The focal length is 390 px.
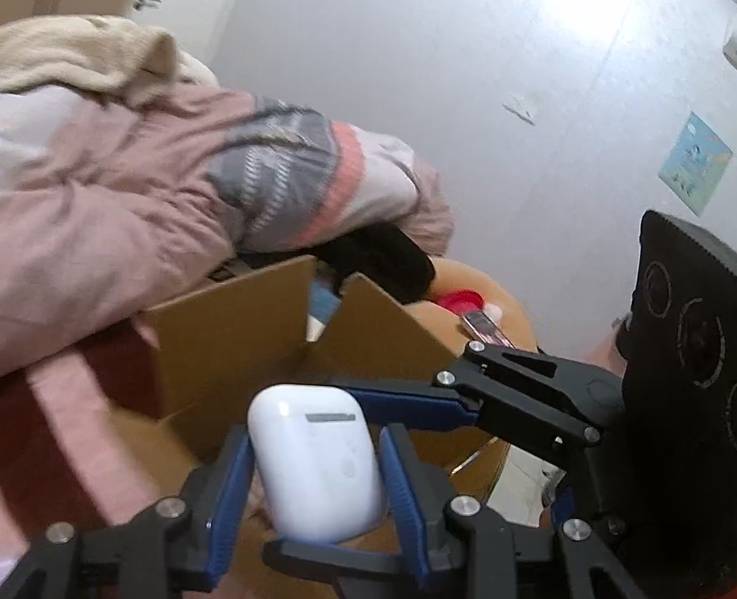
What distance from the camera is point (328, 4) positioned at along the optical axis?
5.892 ft

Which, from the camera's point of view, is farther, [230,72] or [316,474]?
[230,72]

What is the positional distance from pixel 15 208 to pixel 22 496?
277 mm

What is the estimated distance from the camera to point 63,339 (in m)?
0.276

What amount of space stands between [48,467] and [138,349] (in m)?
0.158

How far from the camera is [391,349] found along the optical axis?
27.0 centimetres

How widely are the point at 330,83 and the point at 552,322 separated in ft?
5.737

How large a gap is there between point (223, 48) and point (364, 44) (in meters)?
1.183

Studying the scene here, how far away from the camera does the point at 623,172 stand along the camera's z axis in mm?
1407

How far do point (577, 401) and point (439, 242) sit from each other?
60.6 centimetres

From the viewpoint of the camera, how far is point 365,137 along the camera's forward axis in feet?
2.056

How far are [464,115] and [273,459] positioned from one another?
6.310 ft

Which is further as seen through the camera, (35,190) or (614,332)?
(614,332)

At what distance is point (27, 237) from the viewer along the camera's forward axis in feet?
0.809

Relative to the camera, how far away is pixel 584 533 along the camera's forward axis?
6.7 centimetres

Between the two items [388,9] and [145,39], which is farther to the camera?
[388,9]

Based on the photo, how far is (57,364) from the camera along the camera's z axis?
271 millimetres

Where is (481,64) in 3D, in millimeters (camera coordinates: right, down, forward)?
(579, -1138, 1563)

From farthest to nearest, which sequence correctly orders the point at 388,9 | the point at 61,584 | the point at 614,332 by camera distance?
the point at 388,9 > the point at 614,332 > the point at 61,584

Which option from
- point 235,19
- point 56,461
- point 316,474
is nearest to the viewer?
point 316,474

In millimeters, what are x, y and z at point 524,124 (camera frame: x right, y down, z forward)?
(747, -821, 1574)

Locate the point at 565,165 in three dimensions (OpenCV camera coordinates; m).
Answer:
(0.921, -0.624, 1.539)

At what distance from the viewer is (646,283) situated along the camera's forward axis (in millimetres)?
103
